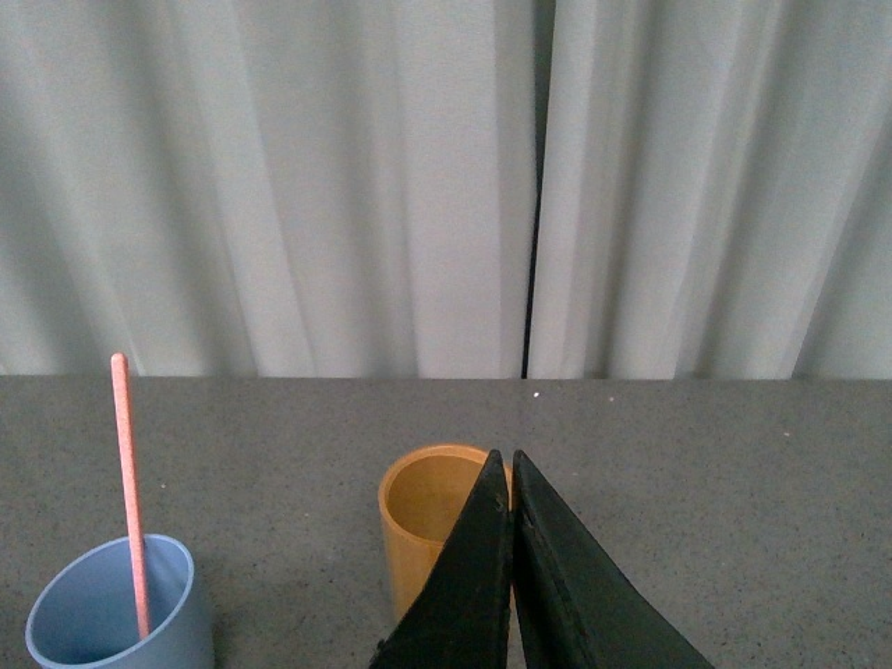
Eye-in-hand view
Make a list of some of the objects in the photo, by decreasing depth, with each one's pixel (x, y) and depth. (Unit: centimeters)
white curtain: [188, 187]; 58.0 cm
orange cup: [423, 495]; 35.0 cm
blue cup: [85, 618]; 30.1 cm
pink stick: [119, 361]; 30.0 cm

